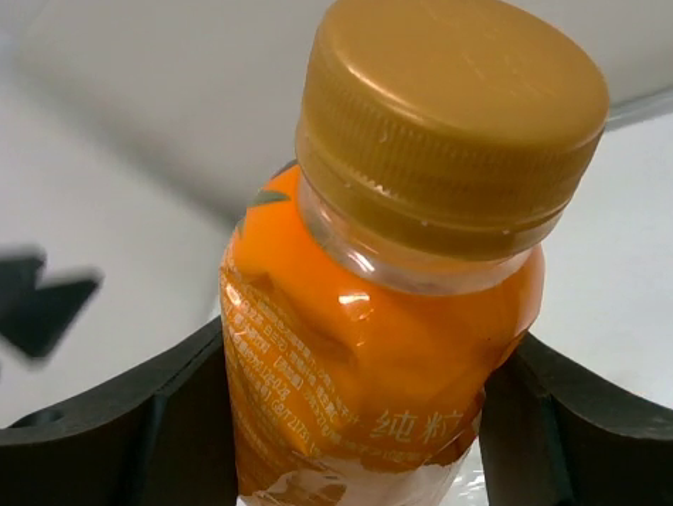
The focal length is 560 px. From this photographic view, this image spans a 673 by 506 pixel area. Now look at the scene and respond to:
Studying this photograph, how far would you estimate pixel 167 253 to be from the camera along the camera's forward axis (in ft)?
3.328

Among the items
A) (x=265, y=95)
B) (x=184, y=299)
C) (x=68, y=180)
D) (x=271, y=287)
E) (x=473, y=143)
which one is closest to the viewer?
(x=473, y=143)

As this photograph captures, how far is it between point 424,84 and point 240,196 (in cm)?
100.9

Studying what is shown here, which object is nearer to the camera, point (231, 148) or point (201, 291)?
point (231, 148)

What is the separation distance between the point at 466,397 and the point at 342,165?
0.043 meters

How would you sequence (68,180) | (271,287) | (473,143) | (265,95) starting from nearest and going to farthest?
1. (473,143)
2. (271,287)
3. (265,95)
4. (68,180)

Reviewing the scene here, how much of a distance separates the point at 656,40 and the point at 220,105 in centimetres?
59.2

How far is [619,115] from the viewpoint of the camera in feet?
2.100

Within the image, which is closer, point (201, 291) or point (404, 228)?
point (404, 228)

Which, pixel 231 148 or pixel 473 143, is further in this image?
pixel 231 148

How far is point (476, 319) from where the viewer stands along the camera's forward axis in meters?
0.088

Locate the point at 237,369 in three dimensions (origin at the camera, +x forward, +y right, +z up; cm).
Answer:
(10.5, -1.8, -2.1)

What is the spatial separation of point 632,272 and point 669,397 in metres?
0.128

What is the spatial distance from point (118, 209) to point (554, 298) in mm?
726

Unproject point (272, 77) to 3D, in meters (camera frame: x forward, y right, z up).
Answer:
(0.771, -0.087, 0.241)

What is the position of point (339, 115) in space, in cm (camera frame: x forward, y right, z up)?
(7.3, 0.0, 1.8)

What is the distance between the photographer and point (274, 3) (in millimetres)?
663

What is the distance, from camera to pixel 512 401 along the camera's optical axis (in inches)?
3.93

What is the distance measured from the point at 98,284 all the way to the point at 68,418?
1.289ft

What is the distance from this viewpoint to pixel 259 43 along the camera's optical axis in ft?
2.376

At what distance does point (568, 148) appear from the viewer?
0.227 feet

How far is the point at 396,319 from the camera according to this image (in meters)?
0.084

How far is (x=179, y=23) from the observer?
0.729 metres
